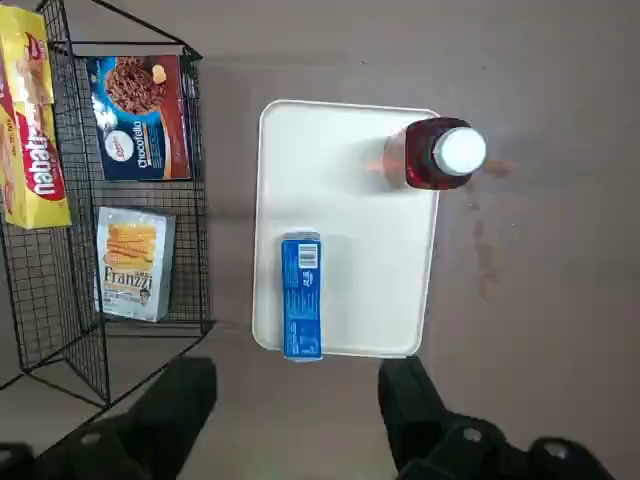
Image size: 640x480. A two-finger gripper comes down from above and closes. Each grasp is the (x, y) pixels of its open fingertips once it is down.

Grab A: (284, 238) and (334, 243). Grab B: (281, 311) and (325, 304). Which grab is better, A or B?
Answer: B

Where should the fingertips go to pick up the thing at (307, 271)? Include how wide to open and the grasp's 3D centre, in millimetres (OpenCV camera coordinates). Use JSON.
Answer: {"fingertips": [[278, 295], [327, 295]], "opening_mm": 74, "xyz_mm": [-30, 77, 575]}

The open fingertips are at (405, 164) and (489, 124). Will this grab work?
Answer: Yes

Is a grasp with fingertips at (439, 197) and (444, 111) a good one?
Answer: Yes

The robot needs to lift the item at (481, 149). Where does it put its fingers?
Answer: [[422, 195], [474, 109]]

